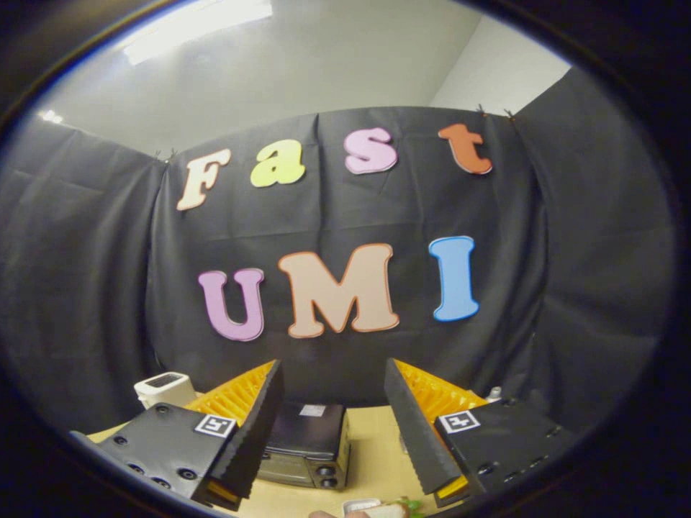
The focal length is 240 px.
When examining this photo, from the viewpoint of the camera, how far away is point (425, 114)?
81.8 cm

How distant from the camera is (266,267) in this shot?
80.9 centimetres

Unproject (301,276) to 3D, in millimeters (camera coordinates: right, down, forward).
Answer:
(-147, 68, 785)

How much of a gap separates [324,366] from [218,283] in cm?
54.3

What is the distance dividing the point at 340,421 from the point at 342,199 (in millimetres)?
759

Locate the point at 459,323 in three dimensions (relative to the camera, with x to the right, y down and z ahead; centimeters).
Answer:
(39.0, 24.6, 70.9)

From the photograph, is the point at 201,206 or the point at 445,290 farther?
the point at 201,206

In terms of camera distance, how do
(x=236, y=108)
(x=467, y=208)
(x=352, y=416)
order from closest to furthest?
1. (x=352, y=416)
2. (x=467, y=208)
3. (x=236, y=108)

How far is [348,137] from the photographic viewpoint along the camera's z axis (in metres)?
0.836

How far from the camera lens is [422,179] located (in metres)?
0.780

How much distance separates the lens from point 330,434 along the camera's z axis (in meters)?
0.333

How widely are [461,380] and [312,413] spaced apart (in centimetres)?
56.1

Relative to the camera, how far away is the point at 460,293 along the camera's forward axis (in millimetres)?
720

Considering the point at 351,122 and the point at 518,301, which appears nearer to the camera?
the point at 518,301

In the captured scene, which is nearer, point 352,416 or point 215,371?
point 352,416

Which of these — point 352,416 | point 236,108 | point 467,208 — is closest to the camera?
point 352,416

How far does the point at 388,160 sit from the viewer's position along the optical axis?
0.804 meters

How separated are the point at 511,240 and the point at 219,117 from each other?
160.2 cm

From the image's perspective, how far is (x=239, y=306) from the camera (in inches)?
32.03

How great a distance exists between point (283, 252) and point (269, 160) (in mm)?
455

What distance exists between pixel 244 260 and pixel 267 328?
0.299 metres

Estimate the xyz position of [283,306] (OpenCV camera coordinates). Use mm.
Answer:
(-214, 187, 786)

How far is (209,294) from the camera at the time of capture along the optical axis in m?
0.829
